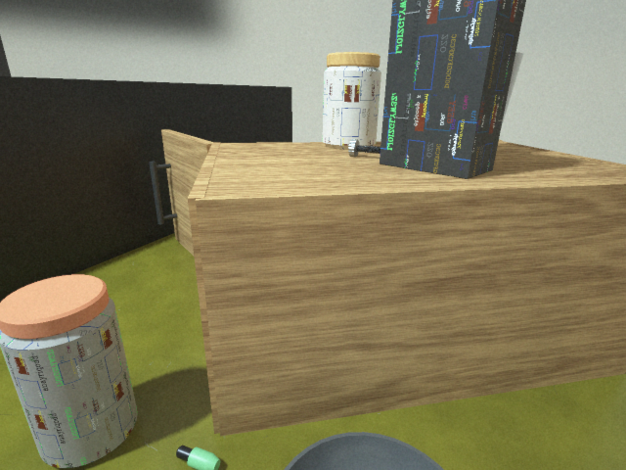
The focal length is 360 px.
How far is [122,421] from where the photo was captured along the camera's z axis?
0.304 metres

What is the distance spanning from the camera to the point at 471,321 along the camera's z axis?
32.9cm

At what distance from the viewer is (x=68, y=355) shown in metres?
0.255

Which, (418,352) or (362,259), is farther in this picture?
(418,352)

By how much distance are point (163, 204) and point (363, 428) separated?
22.91 inches

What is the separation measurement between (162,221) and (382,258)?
51.4cm

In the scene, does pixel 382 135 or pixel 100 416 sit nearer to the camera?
pixel 100 416

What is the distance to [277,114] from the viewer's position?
3.396 ft

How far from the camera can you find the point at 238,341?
0.947 feet

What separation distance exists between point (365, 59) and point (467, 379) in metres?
0.364

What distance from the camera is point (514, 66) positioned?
0.392 meters

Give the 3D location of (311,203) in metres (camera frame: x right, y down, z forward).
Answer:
(-0.001, -0.023, 0.259)

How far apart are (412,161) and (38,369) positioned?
0.340m

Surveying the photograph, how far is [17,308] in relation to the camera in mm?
253

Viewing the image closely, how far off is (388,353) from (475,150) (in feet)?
0.629

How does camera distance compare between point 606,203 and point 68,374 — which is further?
point 606,203

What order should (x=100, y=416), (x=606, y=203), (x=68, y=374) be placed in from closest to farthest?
1. (x=68, y=374)
2. (x=100, y=416)
3. (x=606, y=203)

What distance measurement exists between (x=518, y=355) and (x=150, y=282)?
509 millimetres

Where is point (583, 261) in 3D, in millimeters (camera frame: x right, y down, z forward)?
(244, 24, 329)

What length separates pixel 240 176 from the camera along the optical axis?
310 mm

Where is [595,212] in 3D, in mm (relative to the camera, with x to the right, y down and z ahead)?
(241, -19, 311)

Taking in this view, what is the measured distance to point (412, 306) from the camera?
1.016 ft

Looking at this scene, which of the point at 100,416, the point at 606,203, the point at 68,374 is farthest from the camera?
the point at 606,203
